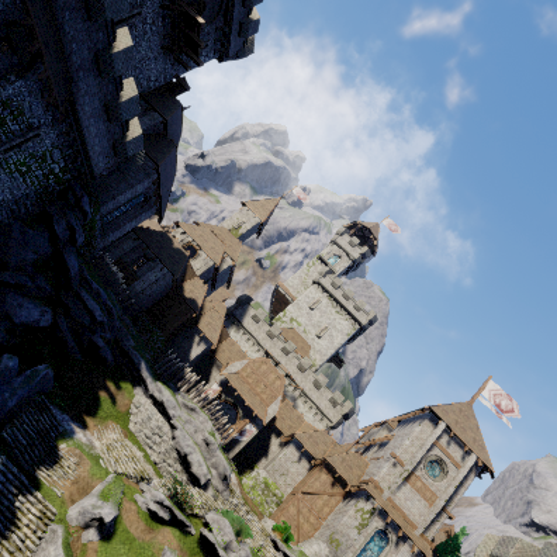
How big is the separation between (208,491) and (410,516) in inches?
631

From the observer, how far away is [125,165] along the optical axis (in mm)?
27531

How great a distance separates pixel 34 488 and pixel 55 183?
1602 cm

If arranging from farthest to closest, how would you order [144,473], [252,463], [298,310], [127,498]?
[298,310] → [252,463] → [144,473] → [127,498]

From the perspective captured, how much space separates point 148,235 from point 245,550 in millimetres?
27254

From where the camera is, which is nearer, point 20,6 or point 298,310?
point 20,6

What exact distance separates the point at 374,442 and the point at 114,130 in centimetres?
3654

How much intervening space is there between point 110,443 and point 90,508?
7.17m

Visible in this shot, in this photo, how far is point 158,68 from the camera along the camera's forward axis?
32196 mm

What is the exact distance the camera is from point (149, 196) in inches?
1307

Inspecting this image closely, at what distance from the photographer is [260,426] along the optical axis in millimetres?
42545

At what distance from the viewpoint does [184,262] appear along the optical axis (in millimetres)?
42306

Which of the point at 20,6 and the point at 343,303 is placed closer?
the point at 20,6

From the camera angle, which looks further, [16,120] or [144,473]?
[144,473]

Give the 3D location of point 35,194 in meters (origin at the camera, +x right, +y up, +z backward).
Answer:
(-13.73, 4.73, -24.46)

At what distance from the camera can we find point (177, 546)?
24.8 m

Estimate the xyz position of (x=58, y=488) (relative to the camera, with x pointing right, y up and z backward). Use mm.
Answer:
(-11062, -10467, -22174)

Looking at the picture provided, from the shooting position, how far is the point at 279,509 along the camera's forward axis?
38.5 meters

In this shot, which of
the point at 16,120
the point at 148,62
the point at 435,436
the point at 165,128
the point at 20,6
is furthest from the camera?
the point at 435,436

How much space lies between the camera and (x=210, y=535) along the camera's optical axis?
25341 mm

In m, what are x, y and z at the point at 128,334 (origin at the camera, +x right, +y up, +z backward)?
(-11.54, -4.20, -33.85)

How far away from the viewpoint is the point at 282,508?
38113 mm

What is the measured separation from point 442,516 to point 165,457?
22397mm
